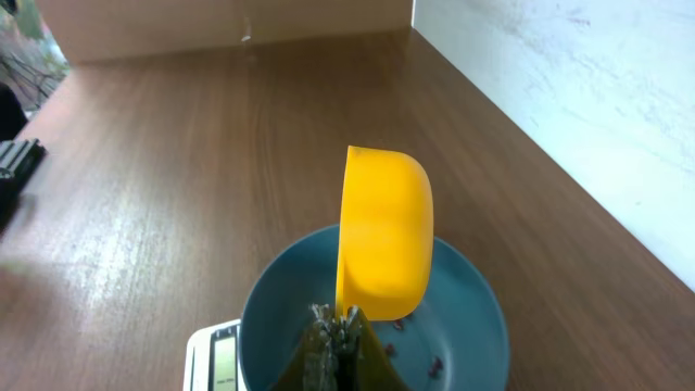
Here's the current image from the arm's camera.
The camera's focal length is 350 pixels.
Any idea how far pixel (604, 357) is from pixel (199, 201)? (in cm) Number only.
46.1
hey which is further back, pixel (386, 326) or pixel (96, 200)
pixel (96, 200)
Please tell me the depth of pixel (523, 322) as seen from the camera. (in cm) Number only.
32.9
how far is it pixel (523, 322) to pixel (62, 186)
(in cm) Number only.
59.8
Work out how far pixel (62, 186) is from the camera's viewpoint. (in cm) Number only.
48.7
